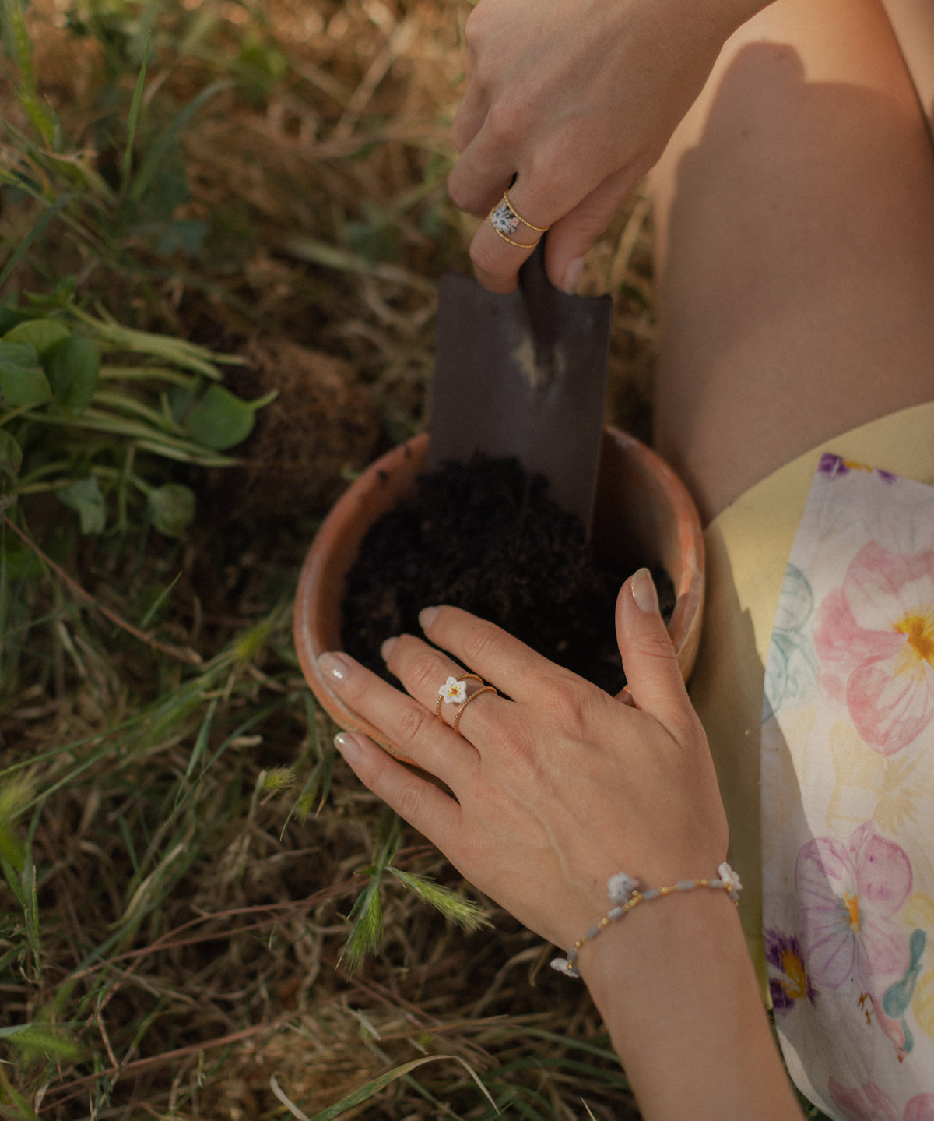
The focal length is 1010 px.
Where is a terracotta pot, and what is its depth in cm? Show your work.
Location: (617, 541)
Endpoints: (298, 585), (698, 518)
Size in the image = √((698 - 298)² + (585 - 518)²) = 406 px
Physical size ≈ 15.1 cm
Distance from the camera = focal length × physical size / size in the image = 1010 × 15.1 / 406 = 37.6 cm
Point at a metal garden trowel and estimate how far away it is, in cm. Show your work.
Location: (522, 380)
Endpoints: (471, 277), (587, 530)
Size in the image = √((587 - 471)² + (530 - 277)²) = 278 px
Physical size ≈ 10.6 cm
Distance from the camera = focal length × physical size / size in the image = 1010 × 10.6 / 278 = 38.5 cm
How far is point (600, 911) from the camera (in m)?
0.281
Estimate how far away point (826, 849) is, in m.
0.299
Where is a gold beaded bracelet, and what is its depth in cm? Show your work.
Location: (634, 897)
Endpoints: (551, 962), (728, 865)
Size in the image = √((728 - 551)² + (962 - 865)²) = 202 px
Physical size ≈ 5.5 cm
Distance from the camera = focal length × physical size / size in the image = 1010 × 5.5 / 202 = 27.5 cm
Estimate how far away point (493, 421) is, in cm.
39.6
